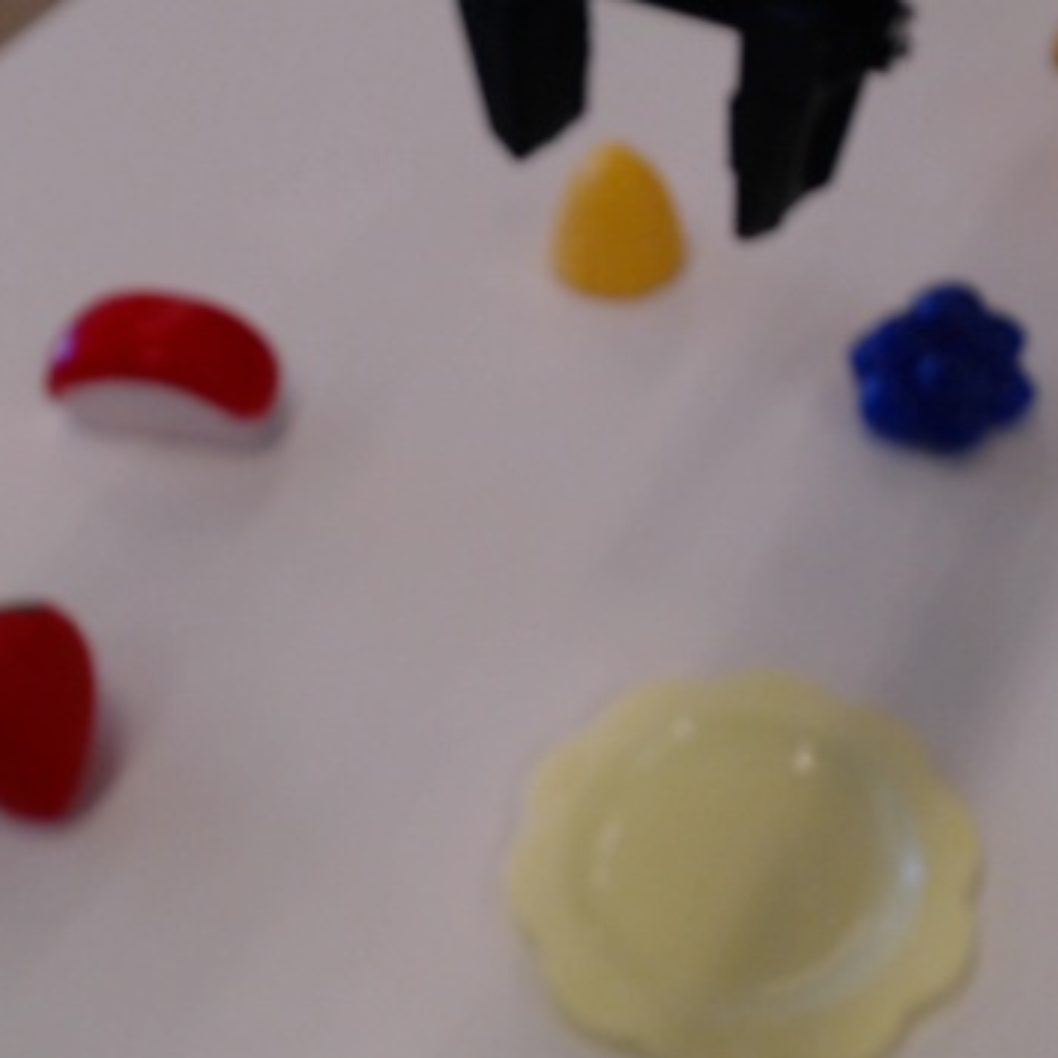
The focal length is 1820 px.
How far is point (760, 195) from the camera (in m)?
0.344
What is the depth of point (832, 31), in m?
0.322
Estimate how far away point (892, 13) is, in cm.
32.1
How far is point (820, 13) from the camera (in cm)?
31.5
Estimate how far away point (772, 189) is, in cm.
34.1
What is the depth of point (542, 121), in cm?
38.0
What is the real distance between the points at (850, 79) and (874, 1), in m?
0.028
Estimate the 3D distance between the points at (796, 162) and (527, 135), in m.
0.067
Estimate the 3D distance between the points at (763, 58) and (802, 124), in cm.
1.4
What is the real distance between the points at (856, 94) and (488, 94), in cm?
7.5
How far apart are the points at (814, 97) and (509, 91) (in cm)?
7.0
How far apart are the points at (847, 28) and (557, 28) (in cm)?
7.3
